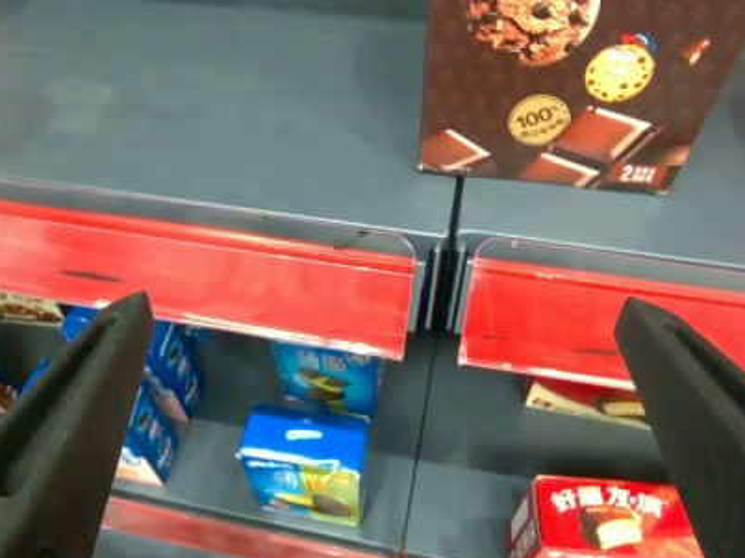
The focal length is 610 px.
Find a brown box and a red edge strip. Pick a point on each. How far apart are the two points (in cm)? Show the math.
Brown box: at (573, 84), depth ≈ 18.8 cm
Red edge strip: at (314, 557), depth ≈ 57.0 cm
Gap in the image plane ≈ 30.6 cm
Depth gap = 57.0 - 18.8 = 38.2 cm
Straight-line distance = sqrt(gap in the image plane^2 + depth gap^2) = sqrt(30.6^2 + 38.2^2) = 48.9 cm
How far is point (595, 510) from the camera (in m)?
0.454
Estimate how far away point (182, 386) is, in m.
0.591
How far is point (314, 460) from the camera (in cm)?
47.0
